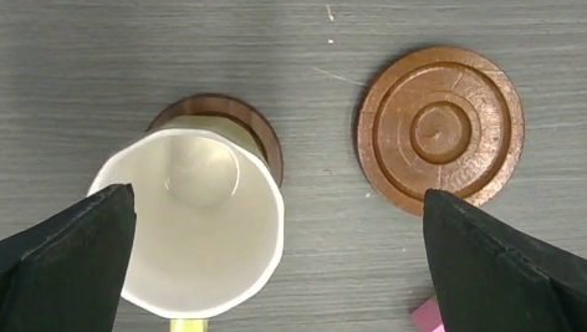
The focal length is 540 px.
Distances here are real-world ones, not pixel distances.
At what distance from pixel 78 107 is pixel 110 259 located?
223mm

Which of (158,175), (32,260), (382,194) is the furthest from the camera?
(382,194)

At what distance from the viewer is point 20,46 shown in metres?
0.32

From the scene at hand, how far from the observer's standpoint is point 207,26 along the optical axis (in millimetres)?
325

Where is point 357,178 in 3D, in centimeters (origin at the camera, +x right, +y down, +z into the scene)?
(4.2, 0.8, 35.2)

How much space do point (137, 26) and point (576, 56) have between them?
283 millimetres

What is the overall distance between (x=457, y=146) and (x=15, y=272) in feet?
0.99

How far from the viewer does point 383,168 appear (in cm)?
34.3

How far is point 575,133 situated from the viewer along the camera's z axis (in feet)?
1.18

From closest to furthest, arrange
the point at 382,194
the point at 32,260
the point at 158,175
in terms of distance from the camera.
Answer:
the point at 32,260, the point at 158,175, the point at 382,194

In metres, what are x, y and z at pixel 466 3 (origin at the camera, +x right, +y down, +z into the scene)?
(0.111, -0.104, 0.337)

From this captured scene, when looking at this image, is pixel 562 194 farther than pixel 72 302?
Yes

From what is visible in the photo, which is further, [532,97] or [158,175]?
[532,97]

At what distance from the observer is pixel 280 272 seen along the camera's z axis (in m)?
0.36

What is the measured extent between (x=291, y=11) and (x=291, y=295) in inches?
7.27

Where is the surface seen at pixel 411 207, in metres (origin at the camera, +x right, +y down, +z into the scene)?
(0.075, 0.026, 0.349)

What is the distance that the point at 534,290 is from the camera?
0.08m

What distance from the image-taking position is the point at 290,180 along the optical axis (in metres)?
0.35

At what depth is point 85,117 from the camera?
0.33m

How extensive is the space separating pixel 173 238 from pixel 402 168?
14.9cm

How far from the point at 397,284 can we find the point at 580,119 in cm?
16.5

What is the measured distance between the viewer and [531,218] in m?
0.37

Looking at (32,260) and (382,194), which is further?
(382,194)
